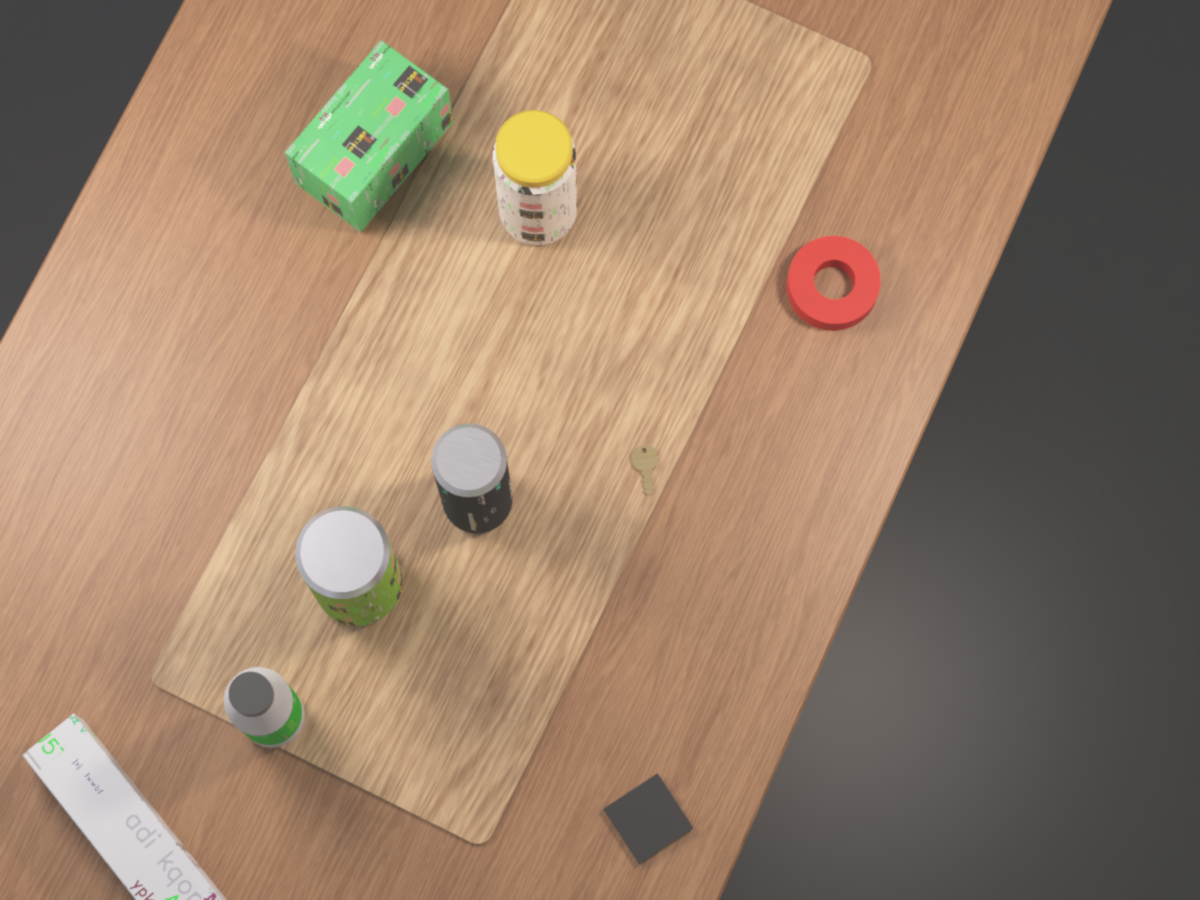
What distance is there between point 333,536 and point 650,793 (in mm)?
303

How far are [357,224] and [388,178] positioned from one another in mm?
43

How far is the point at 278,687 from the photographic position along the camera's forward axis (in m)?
1.670

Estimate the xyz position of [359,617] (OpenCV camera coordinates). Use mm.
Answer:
(-175, 122, 1739)

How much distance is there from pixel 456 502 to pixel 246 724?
8.39 inches

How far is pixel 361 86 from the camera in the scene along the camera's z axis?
1806mm

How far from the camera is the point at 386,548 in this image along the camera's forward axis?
5.476 ft

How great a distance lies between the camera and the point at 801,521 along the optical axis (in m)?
1.800

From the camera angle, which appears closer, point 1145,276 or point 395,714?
point 395,714

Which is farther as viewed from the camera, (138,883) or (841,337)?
(841,337)

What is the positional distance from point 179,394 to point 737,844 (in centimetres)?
54.1

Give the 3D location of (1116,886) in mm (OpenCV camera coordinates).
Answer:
(525, 444, 2429)

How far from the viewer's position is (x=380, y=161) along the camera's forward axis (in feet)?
5.878

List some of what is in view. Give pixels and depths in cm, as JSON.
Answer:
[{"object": "can", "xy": [472, 478], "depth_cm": 166.7}, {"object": "box", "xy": [370, 136], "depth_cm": 179.6}]

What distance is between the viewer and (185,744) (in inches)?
69.25

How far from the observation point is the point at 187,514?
1800mm

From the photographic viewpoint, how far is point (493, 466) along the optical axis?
1.669m

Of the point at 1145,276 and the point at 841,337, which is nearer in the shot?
the point at 841,337
